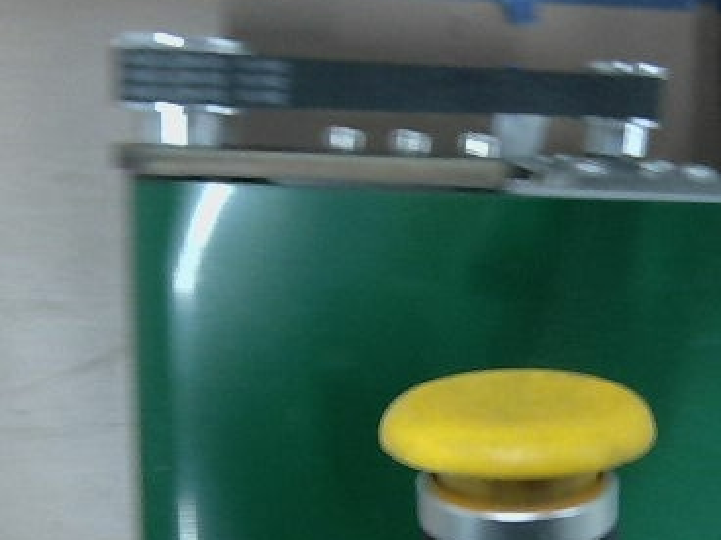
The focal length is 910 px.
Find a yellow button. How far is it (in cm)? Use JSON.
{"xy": [520, 423], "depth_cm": 13.5}
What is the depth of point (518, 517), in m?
0.13
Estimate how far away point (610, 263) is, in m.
0.19
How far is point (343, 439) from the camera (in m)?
0.19
